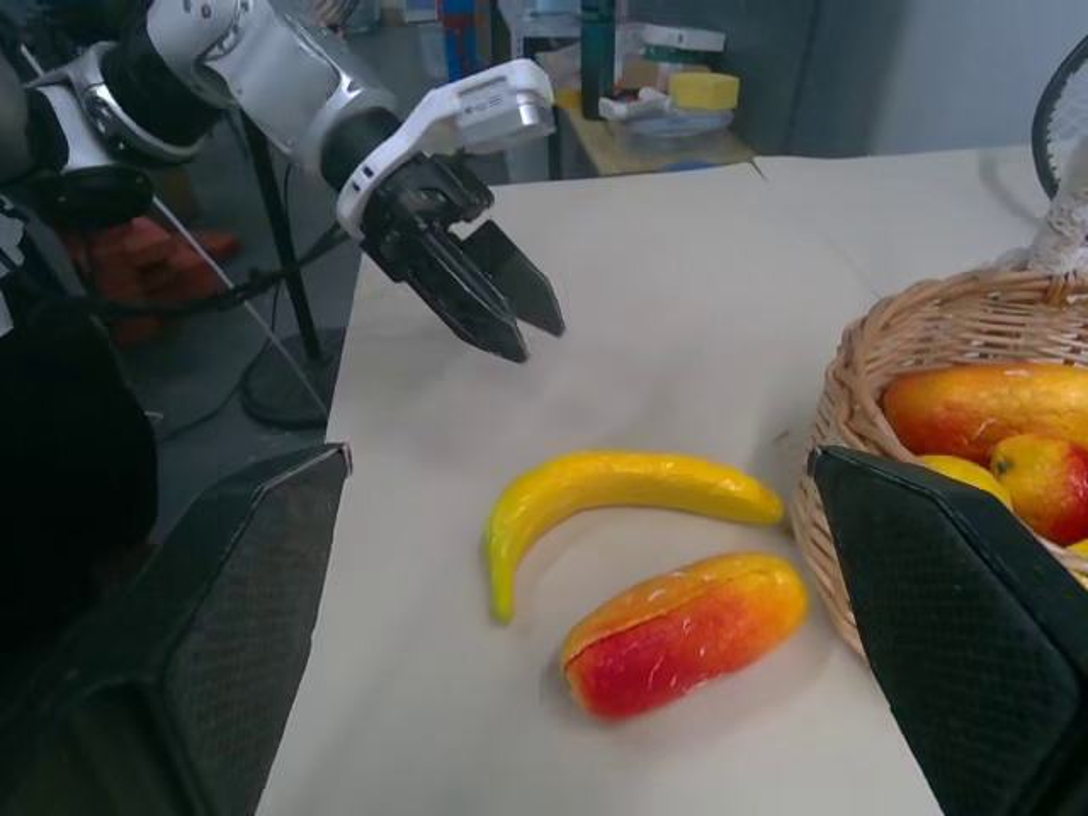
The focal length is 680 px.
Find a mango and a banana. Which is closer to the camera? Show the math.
Mango: pixel (701, 621), depth: about 25.2 cm
Banana: pixel (575, 483), depth: about 32.4 cm
Depths: 25.2 < 32.4
Closer to the camera: mango
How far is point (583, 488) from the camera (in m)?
0.326
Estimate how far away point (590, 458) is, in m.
0.330
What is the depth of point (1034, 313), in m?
0.332
